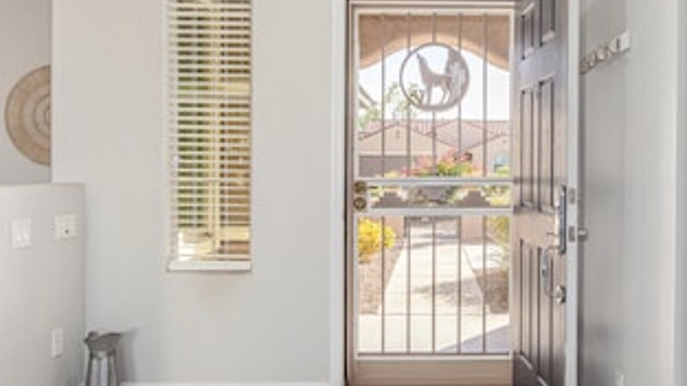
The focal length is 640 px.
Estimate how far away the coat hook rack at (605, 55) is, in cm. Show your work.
Edge pixels: (579, 67), (631, 39)
Real span ≈ 22.4 cm
Apparent span = √((631 − 579)² + (67 − 39)²) = 59 px
Depth = focal length × real span / apparent span = 640 × 22.4 / 59 = 243.0 cm
